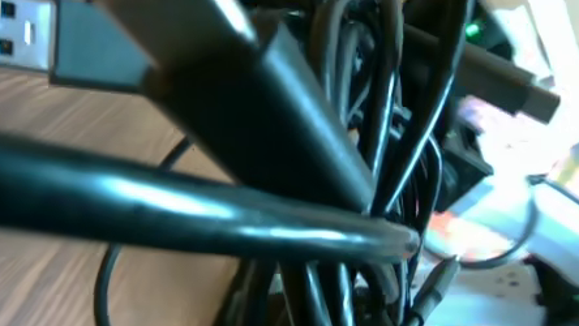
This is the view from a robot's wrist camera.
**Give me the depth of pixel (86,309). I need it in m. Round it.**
0.38 m.

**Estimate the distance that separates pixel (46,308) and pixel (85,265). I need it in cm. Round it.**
5 cm.

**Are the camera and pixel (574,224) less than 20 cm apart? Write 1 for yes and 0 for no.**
0

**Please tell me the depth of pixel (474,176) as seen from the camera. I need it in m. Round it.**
0.29 m.

